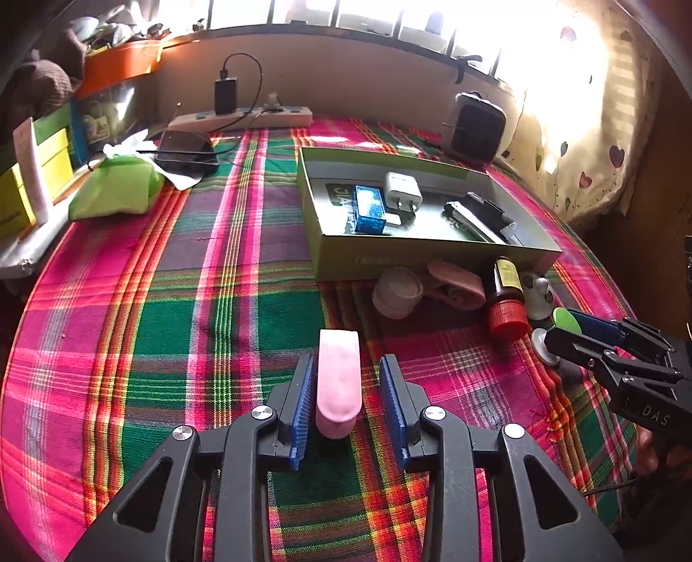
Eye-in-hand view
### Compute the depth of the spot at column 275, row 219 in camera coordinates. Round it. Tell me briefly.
0.20 m.

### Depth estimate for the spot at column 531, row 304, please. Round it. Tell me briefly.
About 0.18 m.

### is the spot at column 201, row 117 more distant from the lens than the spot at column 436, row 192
yes

